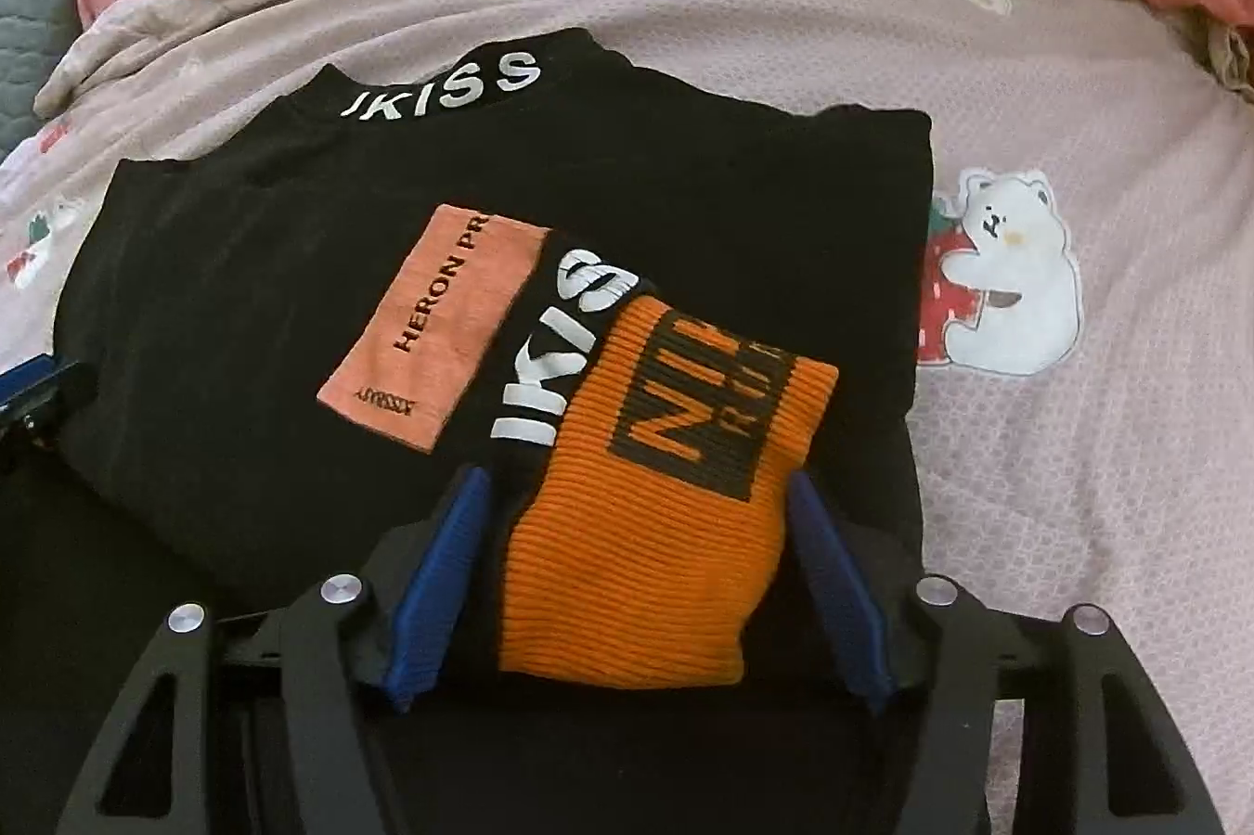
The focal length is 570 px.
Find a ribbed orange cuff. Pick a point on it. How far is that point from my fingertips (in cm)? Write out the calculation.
Where the fingertips would meet: pixel (645, 492), depth ≈ 12.9 cm
Ribbed orange cuff: pixel (673, 514), depth ≈ 10.6 cm
Ahead = object depth - fingertip depth = 10.6 - 12.9 = -2.3 cm
Right of the fingertips ≈ 0.5 cm
Down from the fingertips ≈ -0.2 cm
Straight-line distance = √(ahead² + right² + down²) = √((-2.3)² + 0.5² + (-0.2)²) = 2.4 cm
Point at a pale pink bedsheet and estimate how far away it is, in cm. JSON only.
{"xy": [1110, 484], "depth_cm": 11.0}
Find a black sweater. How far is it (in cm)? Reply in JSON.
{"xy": [274, 301], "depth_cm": 16.2}
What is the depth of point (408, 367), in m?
0.138
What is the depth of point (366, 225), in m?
0.177
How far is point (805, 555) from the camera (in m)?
0.097
